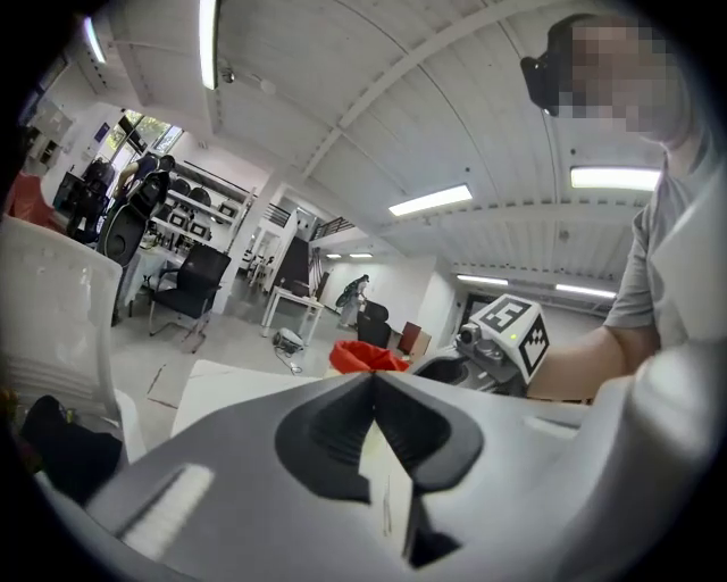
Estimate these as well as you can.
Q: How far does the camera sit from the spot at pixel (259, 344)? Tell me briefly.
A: From where the picture was taken, the spot at pixel (259, 344) is about 2.07 m away.
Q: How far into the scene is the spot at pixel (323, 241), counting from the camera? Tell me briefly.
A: The spot at pixel (323, 241) is at a depth of 6.05 m.
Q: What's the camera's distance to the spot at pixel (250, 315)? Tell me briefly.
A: Measured from the camera, the spot at pixel (250, 315) is 2.77 m away.
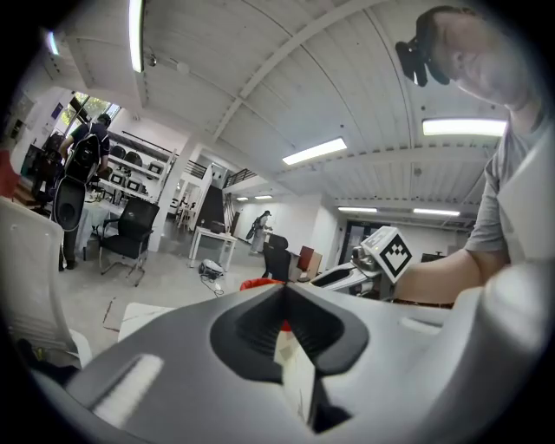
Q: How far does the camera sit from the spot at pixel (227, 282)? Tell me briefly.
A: From where the picture was taken, the spot at pixel (227, 282) is about 2.18 m away.
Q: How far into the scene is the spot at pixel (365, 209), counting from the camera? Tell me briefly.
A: The spot at pixel (365, 209) is at a depth of 3.29 m.
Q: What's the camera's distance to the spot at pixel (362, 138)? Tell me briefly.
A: Measured from the camera, the spot at pixel (362, 138) is 1.70 m away.
